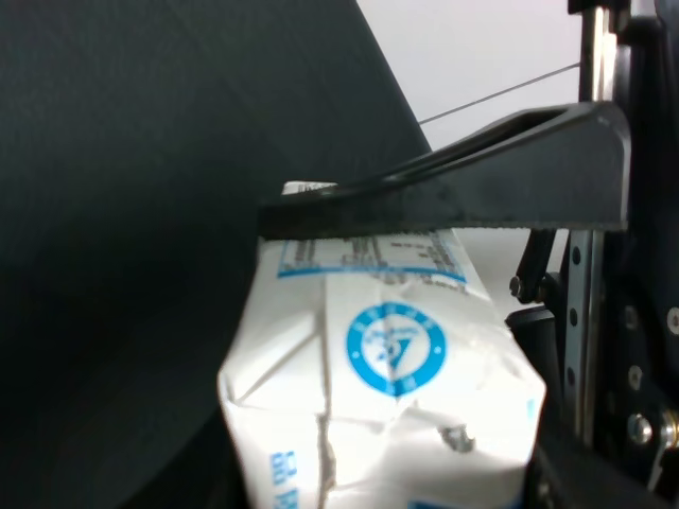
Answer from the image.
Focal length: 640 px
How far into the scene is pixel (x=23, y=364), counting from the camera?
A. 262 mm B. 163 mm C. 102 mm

A

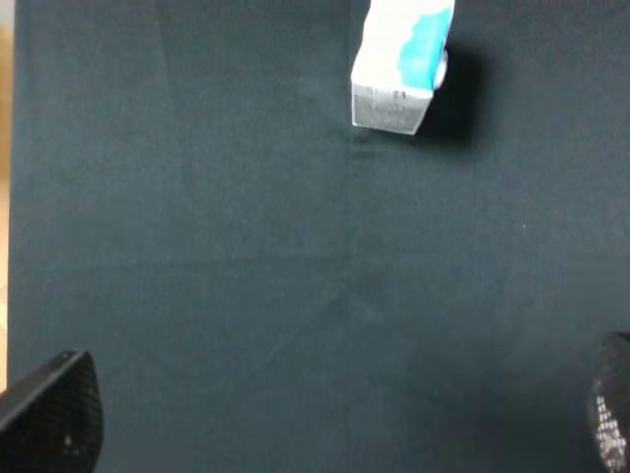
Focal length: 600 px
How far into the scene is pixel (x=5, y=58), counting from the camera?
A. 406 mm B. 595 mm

A

